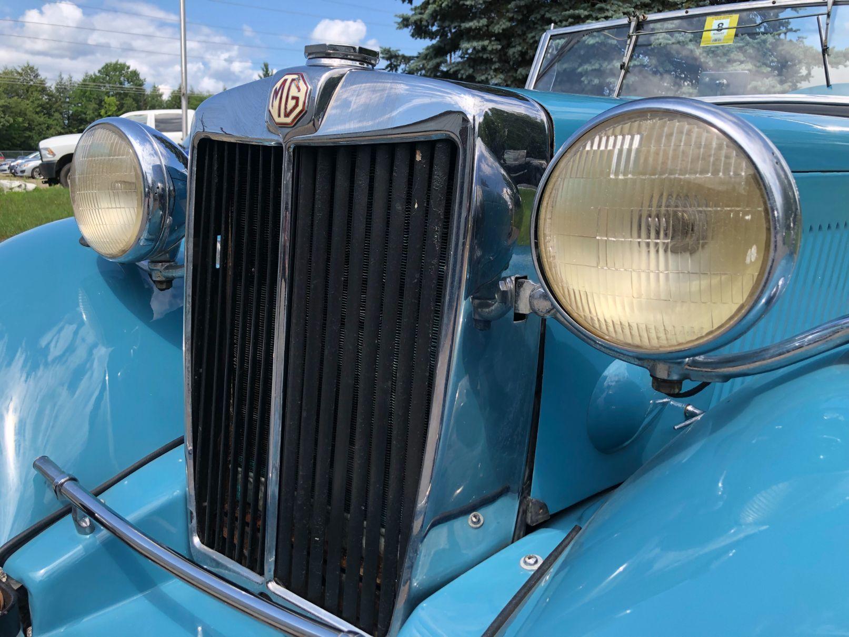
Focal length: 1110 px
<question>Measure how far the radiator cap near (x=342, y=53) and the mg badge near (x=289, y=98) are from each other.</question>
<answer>2.7 inches.</answer>
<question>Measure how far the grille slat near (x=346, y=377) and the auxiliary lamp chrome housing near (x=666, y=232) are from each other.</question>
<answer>13.7 inches.</answer>
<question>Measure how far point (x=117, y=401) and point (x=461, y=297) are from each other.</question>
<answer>19.7 inches.</answer>
